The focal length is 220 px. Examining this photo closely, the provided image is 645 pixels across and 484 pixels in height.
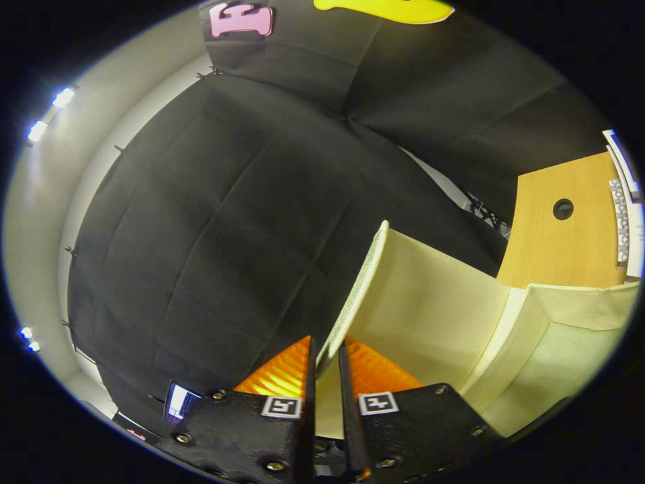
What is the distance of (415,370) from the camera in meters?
0.14

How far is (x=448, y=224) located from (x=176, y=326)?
113.3 cm

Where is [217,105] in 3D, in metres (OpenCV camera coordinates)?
(-0.486, -0.730, 0.741)

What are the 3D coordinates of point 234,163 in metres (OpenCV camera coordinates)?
(-0.340, -0.352, 0.755)

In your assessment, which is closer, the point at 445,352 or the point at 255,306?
the point at 445,352

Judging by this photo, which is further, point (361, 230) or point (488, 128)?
point (361, 230)

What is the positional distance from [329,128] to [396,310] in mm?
779

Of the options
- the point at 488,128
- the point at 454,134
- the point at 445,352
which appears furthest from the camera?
the point at 454,134

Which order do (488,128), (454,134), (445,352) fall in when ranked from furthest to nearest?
(454,134), (488,128), (445,352)

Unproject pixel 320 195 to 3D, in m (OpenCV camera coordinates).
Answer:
(-0.006, -0.184, 0.751)

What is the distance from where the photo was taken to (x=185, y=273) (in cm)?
70.1

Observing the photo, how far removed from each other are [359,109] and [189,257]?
0.86m

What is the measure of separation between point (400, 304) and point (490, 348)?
13.0 centimetres

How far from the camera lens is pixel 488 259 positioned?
75.1cm

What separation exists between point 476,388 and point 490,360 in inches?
1.60

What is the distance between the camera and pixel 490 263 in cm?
75.4

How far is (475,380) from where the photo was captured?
13.9cm

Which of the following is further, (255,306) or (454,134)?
(255,306)

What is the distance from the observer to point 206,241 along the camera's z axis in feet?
2.39

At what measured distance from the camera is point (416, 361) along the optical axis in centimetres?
14.6

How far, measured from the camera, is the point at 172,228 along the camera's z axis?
2.328ft

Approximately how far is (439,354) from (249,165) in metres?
0.84

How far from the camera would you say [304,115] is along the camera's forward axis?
28.04 inches
